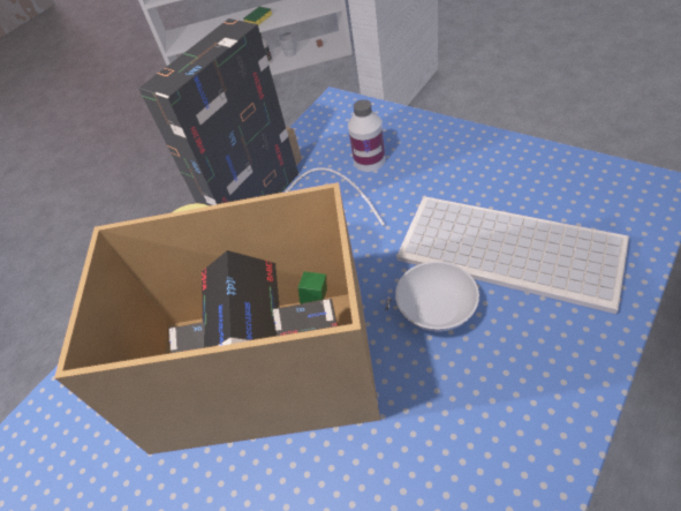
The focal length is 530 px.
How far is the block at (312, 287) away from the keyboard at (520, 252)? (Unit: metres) Straight line: 0.327 meters.
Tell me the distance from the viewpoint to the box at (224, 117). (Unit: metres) It's 0.756 meters away.
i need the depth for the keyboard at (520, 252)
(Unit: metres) About 0.772 meters from the camera.
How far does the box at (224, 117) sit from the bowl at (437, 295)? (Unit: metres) I'd say 0.397 meters.
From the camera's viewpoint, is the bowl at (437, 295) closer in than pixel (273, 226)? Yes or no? no
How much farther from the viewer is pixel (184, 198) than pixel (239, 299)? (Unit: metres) Pixel (184, 198) sits 1.442 meters further back.
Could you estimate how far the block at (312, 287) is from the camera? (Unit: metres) 0.628 meters, roughly.
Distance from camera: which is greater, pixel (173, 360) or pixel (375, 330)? Pixel (375, 330) is deeper.
